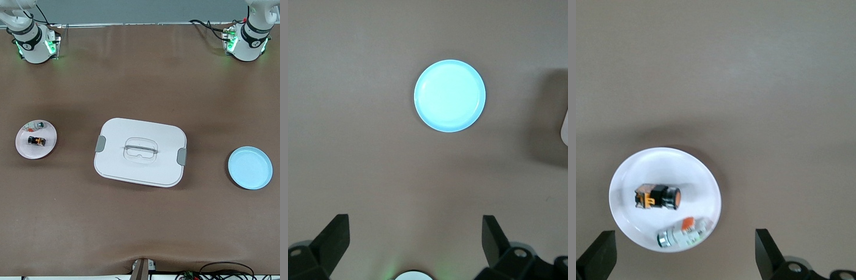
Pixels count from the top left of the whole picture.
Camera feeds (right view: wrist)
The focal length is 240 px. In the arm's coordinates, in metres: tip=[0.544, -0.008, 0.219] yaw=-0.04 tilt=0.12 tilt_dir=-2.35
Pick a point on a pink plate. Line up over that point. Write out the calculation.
Pink plate: at (626, 184)
Spot straight below the gripper: (703, 156)
Gap right in the image ≈ -0.130 m
Gap up in the image ≈ -0.048 m
Image right, in the arm's axes = (cos(yaw), sin(yaw)) = (cos(-0.04), sin(-0.04)) = (0.999, -0.040)
Image up, in the arm's axes = (-sin(yaw), cos(yaw)) = (0.040, 0.999)
Move = gap right * image right + gap up * image up = -0.130 * (0.999, -0.040) + (-0.048) * (0.040, 0.999) = (-0.132, -0.043) m
New position = tip + move = (0.544, -0.008) + (-0.132, -0.043) = (0.412, -0.051) m
Length of the move = sqrt((-0.132)^2 + (-0.043)^2) = 0.139 m
Lined up before the move (within 0.02 m)? 0.139 >= 0.02, so no
